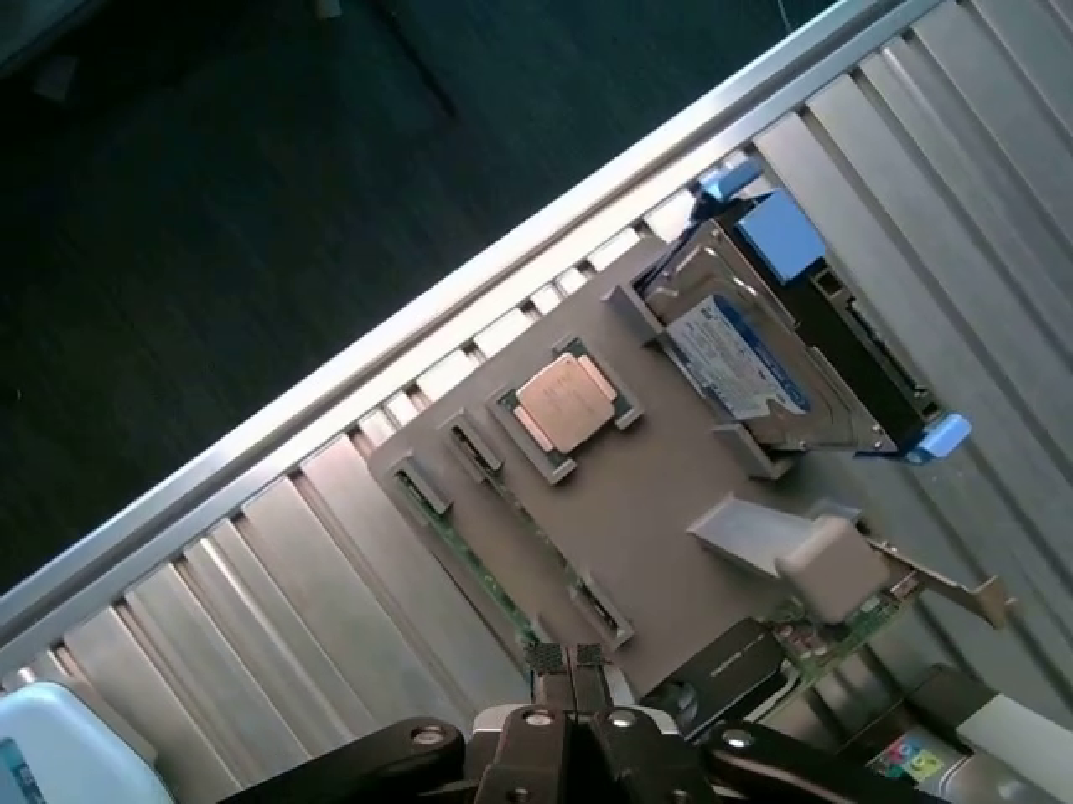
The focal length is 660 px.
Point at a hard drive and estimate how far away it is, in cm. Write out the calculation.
Pixel: (768, 335)
Edge pixels: (691, 227), (867, 453)
Size in the image = √((867 - 691)² + (453 - 227)²) = 286 px
Physical size ≈ 10.4 cm
Distance from the camera = focal length · physical size / size in the image = 660 · 10.4 / 286 = 24.0 cm
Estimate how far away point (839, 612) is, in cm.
22.5
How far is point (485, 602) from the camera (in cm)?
36.1
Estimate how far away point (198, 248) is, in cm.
120.9
